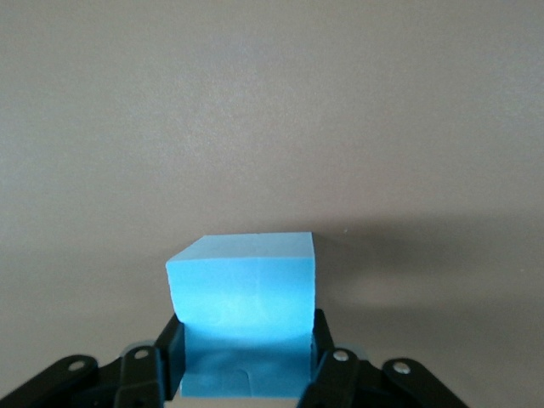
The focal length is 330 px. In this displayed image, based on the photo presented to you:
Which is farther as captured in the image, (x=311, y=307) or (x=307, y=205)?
(x=307, y=205)

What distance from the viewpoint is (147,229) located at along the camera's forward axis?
195mm

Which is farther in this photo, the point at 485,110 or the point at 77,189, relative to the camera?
the point at 77,189

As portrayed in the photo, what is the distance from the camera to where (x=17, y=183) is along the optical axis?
0.199 meters

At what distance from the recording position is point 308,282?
128 mm

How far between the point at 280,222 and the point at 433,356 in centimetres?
11.6

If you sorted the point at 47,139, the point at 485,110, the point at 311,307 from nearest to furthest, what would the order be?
the point at 311,307
the point at 485,110
the point at 47,139

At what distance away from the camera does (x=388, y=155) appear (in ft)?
0.593

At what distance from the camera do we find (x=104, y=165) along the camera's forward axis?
0.194 meters

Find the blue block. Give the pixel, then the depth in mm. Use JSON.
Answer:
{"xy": [242, 323], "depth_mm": 134}

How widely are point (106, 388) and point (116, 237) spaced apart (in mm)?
108

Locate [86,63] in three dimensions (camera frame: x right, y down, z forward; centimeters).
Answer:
(-10.9, -8.3, 19.0)

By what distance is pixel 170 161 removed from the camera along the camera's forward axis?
0.191 meters

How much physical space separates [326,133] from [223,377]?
13.1cm

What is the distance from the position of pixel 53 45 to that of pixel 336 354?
0.732 ft

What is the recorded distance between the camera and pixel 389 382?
10.3 cm

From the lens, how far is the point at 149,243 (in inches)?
7.68

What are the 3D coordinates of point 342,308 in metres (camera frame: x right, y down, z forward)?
(0.039, 0.060, 0.189)
